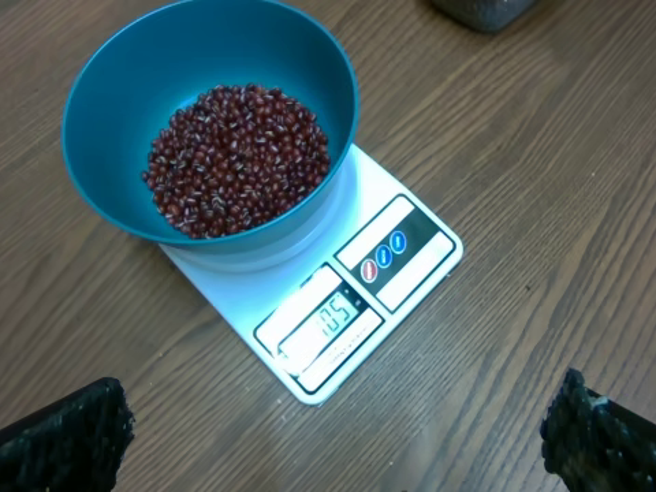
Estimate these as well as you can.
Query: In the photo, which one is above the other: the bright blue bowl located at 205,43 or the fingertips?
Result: The bright blue bowl located at 205,43
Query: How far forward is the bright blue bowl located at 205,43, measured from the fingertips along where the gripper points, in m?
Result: 0.26 m
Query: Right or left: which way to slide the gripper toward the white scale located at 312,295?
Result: Left
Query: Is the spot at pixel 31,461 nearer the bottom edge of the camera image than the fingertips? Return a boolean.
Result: True
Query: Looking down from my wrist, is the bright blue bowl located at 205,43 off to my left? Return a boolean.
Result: True
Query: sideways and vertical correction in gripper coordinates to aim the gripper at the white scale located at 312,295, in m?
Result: Left 0.02 m, down 0.09 m
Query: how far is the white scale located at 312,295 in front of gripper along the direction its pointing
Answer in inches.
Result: 7 in
